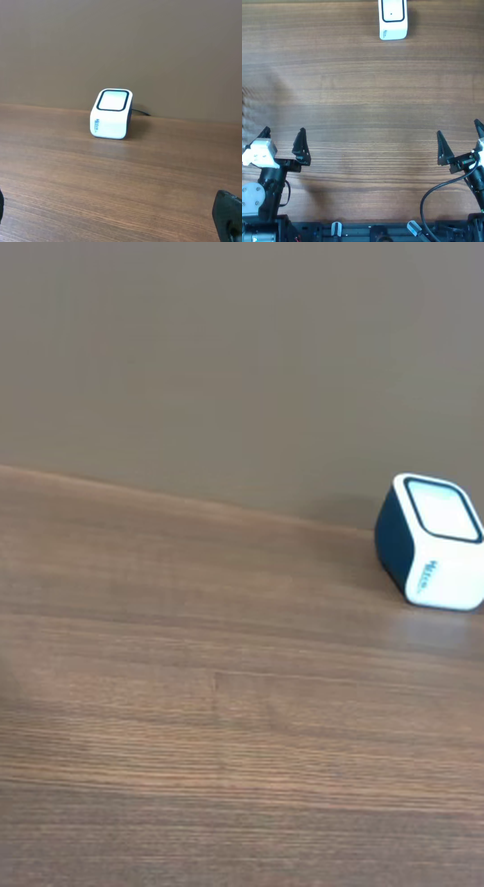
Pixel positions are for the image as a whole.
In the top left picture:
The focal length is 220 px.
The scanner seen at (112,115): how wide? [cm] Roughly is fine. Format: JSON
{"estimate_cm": 10}
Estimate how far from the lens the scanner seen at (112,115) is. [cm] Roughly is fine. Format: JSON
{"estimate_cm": 51}
